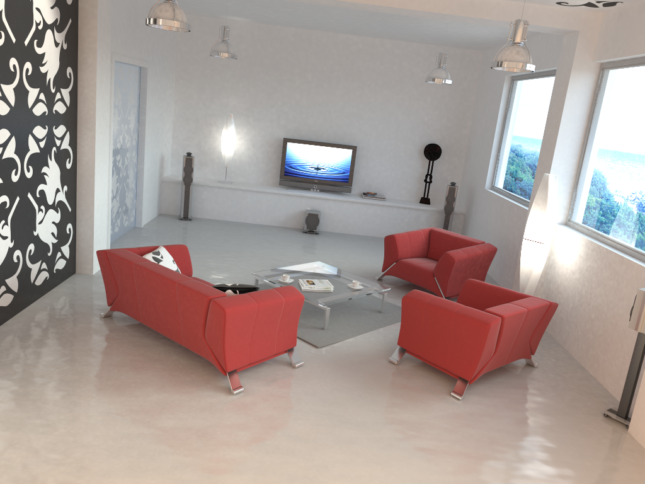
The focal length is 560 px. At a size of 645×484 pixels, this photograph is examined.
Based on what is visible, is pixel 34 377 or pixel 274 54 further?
pixel 274 54

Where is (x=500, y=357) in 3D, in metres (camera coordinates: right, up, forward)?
(1.54, -0.99, 4.83)

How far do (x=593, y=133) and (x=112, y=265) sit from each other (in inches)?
203

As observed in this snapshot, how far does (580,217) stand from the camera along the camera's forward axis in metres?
6.20

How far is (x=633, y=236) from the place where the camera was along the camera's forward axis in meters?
5.17

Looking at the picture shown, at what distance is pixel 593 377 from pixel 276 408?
10.3ft

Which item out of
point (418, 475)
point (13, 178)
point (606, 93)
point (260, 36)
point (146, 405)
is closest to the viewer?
point (418, 475)

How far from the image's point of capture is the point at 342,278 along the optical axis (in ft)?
21.4

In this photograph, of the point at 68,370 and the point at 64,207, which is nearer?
the point at 68,370

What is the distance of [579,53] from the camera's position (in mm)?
6031

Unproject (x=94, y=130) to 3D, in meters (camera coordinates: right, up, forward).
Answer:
(-2.51, 1.23, 6.15)

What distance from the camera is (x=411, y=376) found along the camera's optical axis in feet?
16.1

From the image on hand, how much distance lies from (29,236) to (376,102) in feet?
22.1

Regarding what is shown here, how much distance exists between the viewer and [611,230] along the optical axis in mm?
5541

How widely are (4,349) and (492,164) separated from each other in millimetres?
7348

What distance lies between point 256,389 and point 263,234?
5270mm

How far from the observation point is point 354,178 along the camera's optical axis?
1063cm

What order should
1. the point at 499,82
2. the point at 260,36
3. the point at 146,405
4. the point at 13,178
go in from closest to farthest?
the point at 146,405 → the point at 13,178 → the point at 499,82 → the point at 260,36

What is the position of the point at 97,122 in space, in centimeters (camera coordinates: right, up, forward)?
(-249, 132, 619)

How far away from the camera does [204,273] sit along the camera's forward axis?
7.04 m

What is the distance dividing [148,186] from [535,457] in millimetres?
7230

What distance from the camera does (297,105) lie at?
10297 millimetres
